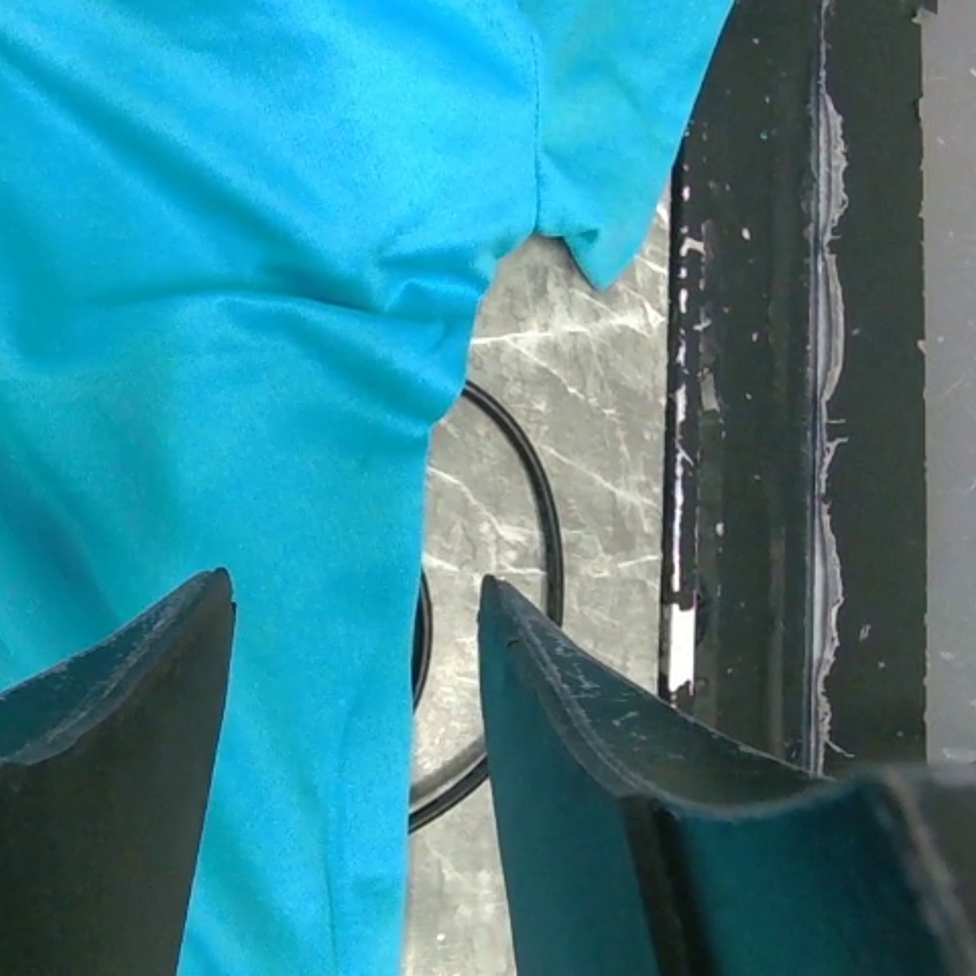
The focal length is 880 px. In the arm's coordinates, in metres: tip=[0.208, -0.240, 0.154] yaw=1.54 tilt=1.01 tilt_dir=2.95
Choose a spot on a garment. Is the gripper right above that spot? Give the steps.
Garment: pixel (13, 273)
Going straight down, the gripper lands at: (269, 589)
Offset right in the picture ≈ -0.079 m
Offset up in the picture ≈ 0.092 m
Picture right, in the arm's axes = (cos(yaw), sin(yaw)) = (cos(1.54), sin(1.54)) = (0.031, 1.000)
Picture up, in the arm's axes = (-sin(yaw), cos(yaw)) = (-1.000, 0.031)
Move = offset right * picture right + offset up * picture up = -0.079 * (0.031, 1.000) + 0.092 * (-1.000, 0.031) = (-0.094, -0.076) m
Goal = tip + move = (0.208, -0.240) + (-0.094, -0.076) = (0.114, -0.316) m
Distance to move = sqrt((-0.094)^2 + (-0.076)^2) = 0.121 m
Lined up (within 0.02 m)? 0.121 >= 0.02, so no
